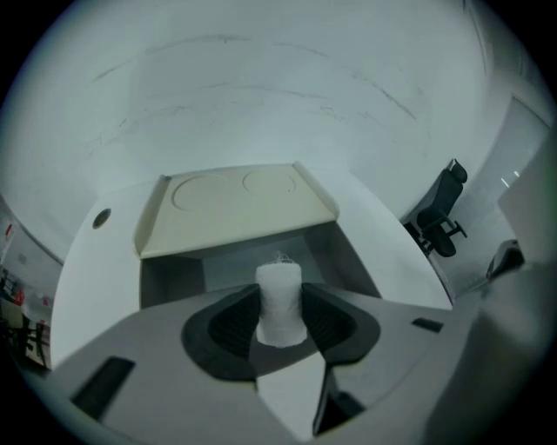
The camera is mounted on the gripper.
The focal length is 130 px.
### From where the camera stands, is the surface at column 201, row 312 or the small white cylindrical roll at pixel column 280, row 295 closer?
the surface at column 201, row 312

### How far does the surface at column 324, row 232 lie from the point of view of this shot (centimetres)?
19.1 centimeters

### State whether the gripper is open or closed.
Closed around an object

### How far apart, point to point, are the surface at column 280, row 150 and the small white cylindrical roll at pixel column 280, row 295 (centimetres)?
32.7 centimeters

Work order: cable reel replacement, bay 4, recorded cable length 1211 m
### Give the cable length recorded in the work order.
1211 m

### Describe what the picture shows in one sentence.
A gripper holds a white roll in front of an open box on a white table, with a pale wall behind and a black office chair off to the right.

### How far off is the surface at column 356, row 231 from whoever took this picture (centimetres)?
22.2 centimeters

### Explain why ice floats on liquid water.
Ice floats because it is less dense than liquid water.

